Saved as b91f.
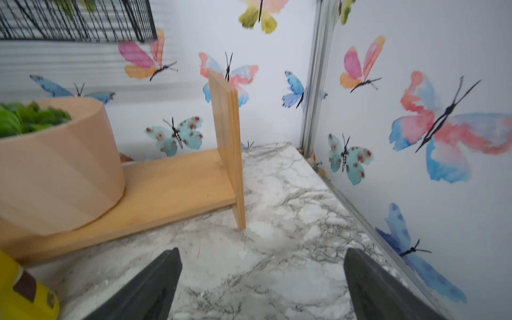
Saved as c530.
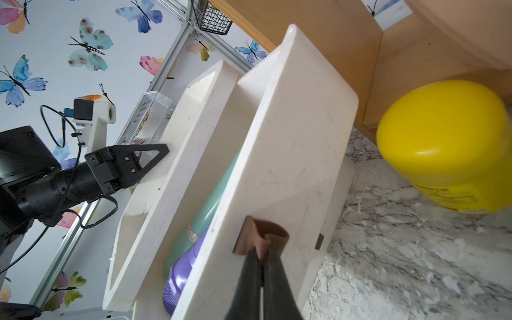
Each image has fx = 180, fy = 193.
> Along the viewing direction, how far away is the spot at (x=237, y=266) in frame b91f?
approximately 263 millimeters
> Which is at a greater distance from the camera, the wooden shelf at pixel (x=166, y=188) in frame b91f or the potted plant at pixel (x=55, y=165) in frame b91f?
the wooden shelf
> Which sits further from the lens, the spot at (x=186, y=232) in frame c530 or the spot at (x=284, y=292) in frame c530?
the spot at (x=186, y=232) in frame c530
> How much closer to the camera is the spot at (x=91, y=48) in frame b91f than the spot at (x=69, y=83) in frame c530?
207 millimeters
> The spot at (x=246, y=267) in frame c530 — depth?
approximately 79 millimeters
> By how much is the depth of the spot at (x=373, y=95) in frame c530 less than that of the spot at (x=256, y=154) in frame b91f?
284 millimeters
